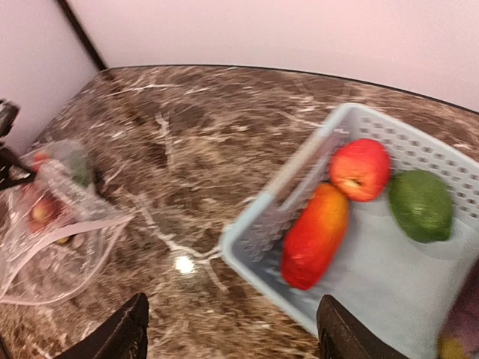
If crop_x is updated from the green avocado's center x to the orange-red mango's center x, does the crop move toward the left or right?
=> Left
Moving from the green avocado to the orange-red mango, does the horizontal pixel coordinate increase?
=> No
